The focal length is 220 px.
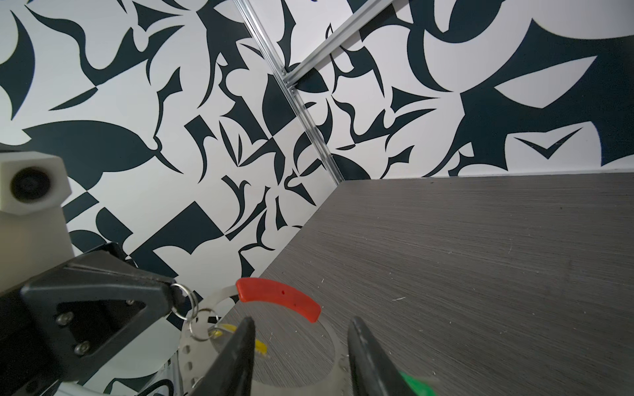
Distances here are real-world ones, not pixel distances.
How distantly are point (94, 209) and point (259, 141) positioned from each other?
1.547 feet

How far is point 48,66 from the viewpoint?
1.625 ft

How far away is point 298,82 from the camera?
76.8 centimetres

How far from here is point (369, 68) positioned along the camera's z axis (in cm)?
56.6

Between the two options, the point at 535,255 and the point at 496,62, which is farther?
the point at 496,62

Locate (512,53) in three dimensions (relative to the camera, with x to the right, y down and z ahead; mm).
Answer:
(359, -235, 379)

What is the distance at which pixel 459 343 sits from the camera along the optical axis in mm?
302

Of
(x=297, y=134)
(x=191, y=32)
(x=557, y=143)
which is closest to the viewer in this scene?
(x=557, y=143)

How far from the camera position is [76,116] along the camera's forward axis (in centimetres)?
52.2

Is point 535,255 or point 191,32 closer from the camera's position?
point 535,255

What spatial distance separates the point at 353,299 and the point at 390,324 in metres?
0.090

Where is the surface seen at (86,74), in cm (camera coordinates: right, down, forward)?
(-51.5, -28.4, 52.8)

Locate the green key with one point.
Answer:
[415,383]

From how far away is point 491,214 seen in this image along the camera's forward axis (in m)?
0.419

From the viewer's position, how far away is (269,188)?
795mm

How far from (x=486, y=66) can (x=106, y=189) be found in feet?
2.855

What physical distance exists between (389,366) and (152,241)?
2.318ft

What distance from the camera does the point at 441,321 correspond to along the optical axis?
33.1cm

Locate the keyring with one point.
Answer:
[279, 298]
